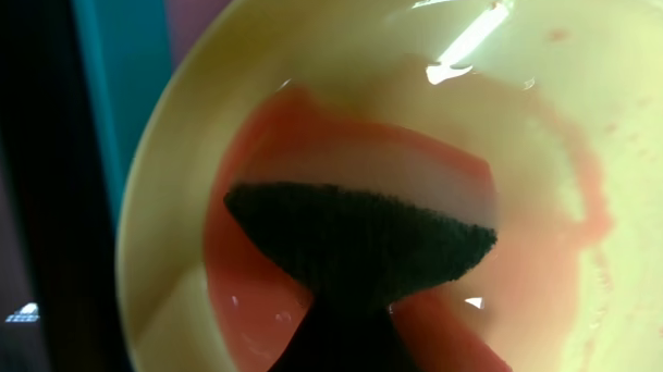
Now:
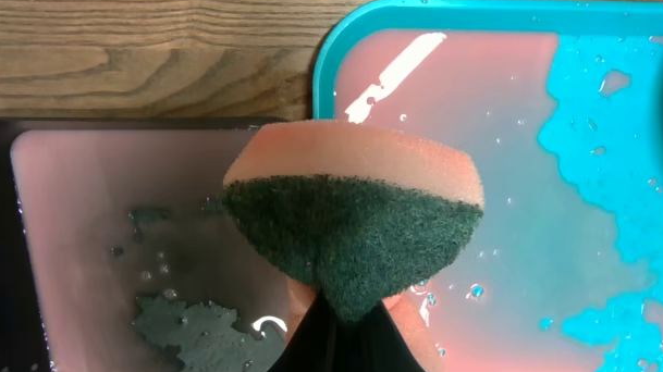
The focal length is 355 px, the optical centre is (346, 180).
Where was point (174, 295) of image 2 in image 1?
out of view
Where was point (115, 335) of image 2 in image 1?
out of view
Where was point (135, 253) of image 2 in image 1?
out of view
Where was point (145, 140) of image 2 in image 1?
out of view
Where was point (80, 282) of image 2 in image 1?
out of view
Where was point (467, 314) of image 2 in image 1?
out of view
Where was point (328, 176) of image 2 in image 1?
moved
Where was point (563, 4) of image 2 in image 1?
out of view
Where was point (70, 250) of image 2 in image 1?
out of view
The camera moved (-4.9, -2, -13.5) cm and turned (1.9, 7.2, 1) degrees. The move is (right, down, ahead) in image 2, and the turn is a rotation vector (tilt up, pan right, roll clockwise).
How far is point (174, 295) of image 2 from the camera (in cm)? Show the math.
In image 1: out of view, so can't triangulate
Depth ≈ 23.0 cm
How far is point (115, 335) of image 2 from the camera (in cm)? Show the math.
In image 1: out of view, so can't triangulate
Depth ≈ 23.2 cm
